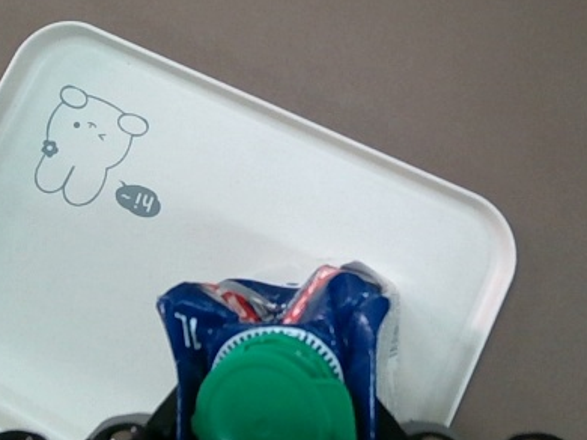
Query: How far would I have to move to get from the surface at (8, 369) to the milk seen at (280, 400) in a straight line (centimetres)? Return JSON.
Result: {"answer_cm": 27.4}
Query: distance camera the surface at (8, 369)
I need it in centimetres. Return JSON.
Result: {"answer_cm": 33.7}
Query: Guess how far the surface at (100, 5) is from the lens. I need it in centimetres. Return JSON.
Result: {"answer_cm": 35.5}
Query: More than 20 cm between the camera and the milk seen at (280, 400)? Return JSON.
Result: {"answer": false}
Query: Between the surface at (172, 347) and the surface at (526, 136), which is further from where the shot was taken? Return JSON.
Result: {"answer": "surface at (526, 136)"}
